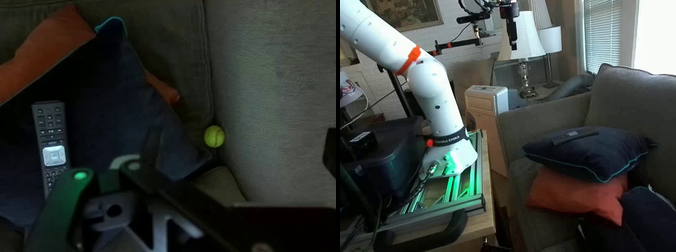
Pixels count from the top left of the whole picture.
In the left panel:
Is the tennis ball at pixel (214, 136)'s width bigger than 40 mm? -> Yes
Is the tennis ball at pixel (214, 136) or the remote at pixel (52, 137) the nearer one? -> remote
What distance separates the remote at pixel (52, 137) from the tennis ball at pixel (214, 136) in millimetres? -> 467
